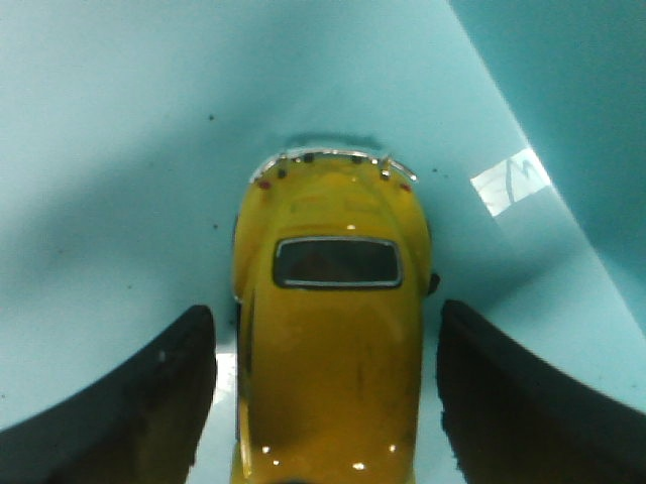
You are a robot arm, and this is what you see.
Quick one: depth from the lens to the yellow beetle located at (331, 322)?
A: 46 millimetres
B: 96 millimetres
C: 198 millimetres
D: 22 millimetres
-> B
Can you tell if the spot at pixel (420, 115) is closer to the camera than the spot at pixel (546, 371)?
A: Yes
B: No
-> B
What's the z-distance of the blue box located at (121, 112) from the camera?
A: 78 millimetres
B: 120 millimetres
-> B
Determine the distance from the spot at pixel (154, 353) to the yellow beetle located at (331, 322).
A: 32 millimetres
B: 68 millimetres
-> A
